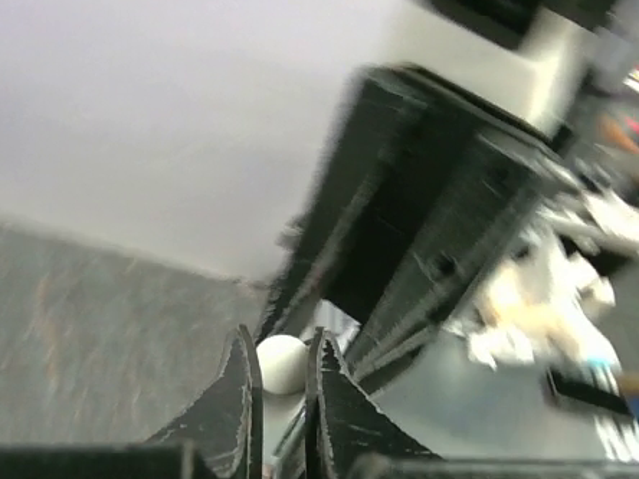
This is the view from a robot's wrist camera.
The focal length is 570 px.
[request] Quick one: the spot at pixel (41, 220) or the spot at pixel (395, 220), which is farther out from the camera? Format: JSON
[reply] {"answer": "spot at pixel (41, 220)"}
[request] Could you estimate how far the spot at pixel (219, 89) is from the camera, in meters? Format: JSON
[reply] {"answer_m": 0.733}
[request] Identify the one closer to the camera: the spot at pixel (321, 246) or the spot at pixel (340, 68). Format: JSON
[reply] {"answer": "spot at pixel (321, 246)"}
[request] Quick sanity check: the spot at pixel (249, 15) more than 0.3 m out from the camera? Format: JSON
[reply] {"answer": true}
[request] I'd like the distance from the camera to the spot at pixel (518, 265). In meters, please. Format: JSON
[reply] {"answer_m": 0.961}
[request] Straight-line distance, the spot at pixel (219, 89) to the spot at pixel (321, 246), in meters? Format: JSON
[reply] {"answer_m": 0.596}
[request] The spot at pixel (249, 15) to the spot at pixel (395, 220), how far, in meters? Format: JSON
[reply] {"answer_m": 0.555}
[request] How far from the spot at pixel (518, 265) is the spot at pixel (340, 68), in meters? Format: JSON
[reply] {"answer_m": 0.467}
